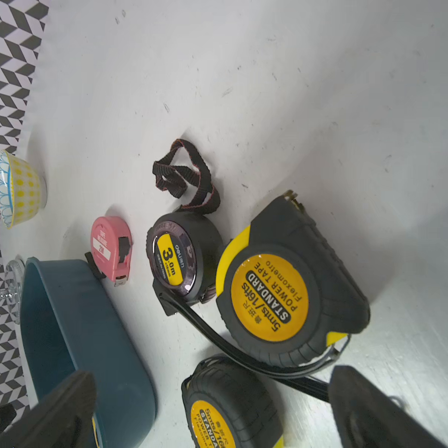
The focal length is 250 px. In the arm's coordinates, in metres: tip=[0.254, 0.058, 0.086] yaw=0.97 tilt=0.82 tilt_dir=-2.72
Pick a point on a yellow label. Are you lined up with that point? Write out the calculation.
Yellow label: pixel (270, 299)
Where the gripper would land if lowered straight down: (258, 336)
Error right in the image ≈ 0.006 m
Error up in the image ≈ 0.018 m
Image right, in the arm's axes = (cos(yaw), sin(yaw)) = (cos(0.97), sin(0.97)) = (0.565, 0.825)
Image up, in the arm's axes = (-sin(yaw), cos(yaw)) = (-0.825, 0.565)
Move = error right × image right + error up × image up = 0.006 × (0.565, 0.825) + 0.018 × (-0.825, 0.565) = (-0.011, 0.015) m
Target = tip + move = (0.254, 0.058) + (-0.011, 0.015) = (0.243, 0.073) m
Distance to move = √((-0.011)² + 0.015²) = 0.019 m
Lined up (within 0.02 m)? 0.019 < 0.02, so yes
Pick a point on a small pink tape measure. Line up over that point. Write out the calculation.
Small pink tape measure: pixel (111, 238)
Where the gripper would land if lowered straight down: (258, 336)
Error right in the image ≈ -0.170 m
Error up in the image ≈ 0.032 m
Image right, in the arm's axes = (cos(yaw), sin(yaw)) = (cos(0.97), sin(0.97)) = (0.565, 0.825)
Image up, in the arm's axes = (-sin(yaw), cos(yaw)) = (-0.825, 0.565)
Move = error right × image right + error up × image up = -0.170 × (0.565, 0.825) + 0.032 × (-0.825, 0.565) = (-0.122, -0.122) m
Target = tip + move = (0.254, 0.058) + (-0.122, -0.122) = (0.132, -0.064) m
Distance to move = √((-0.122)² + (-0.122)²) = 0.173 m
Lined up before moving (within 0.02 m)? 0.173 ≥ 0.02, so no
